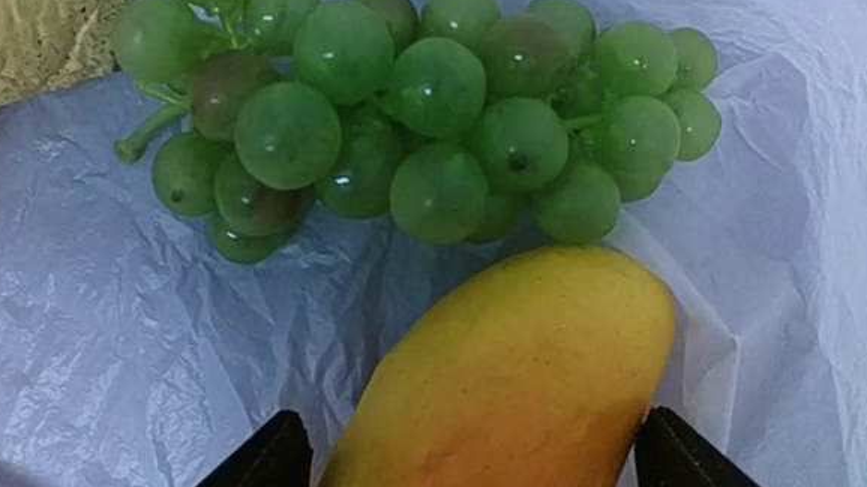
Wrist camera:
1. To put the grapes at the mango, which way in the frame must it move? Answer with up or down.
down
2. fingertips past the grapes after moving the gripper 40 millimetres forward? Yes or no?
yes
